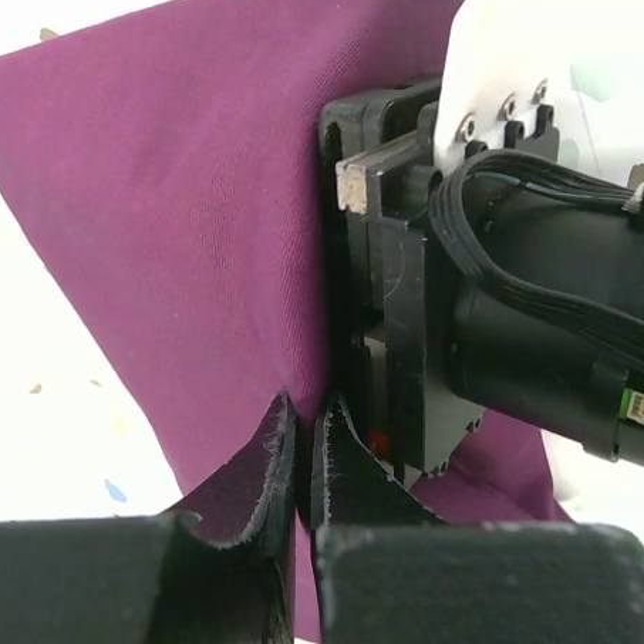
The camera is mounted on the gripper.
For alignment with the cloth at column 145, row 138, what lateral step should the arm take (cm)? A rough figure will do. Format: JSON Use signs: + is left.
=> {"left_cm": 5}
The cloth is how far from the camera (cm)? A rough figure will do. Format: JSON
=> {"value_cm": 16}
